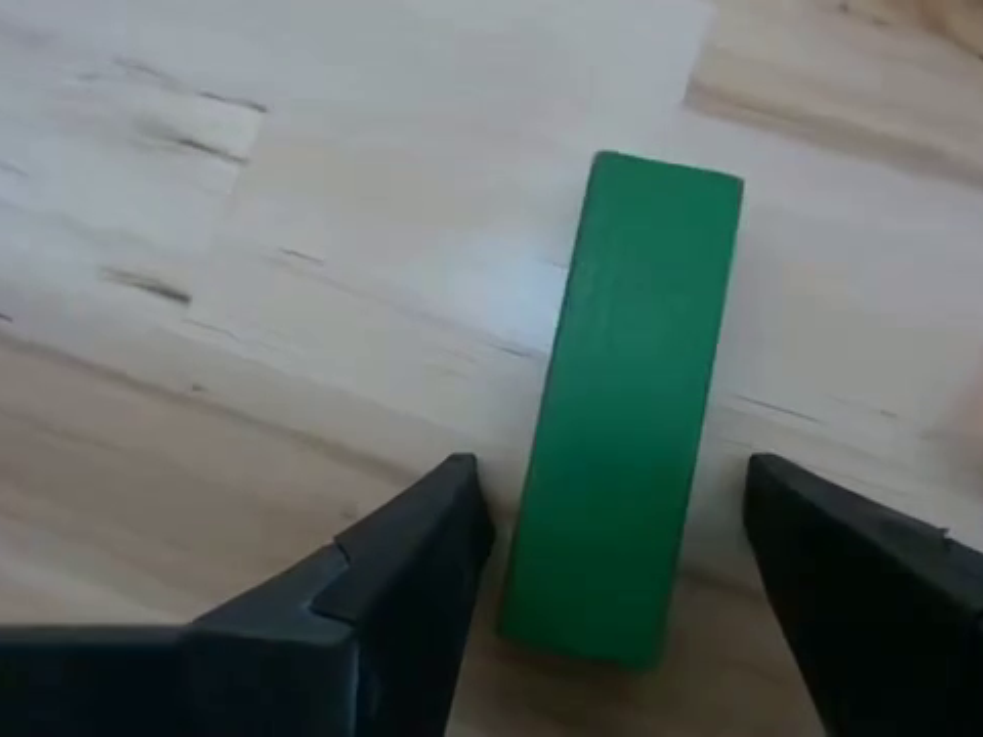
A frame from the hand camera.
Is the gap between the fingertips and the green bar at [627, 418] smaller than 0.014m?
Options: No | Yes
No
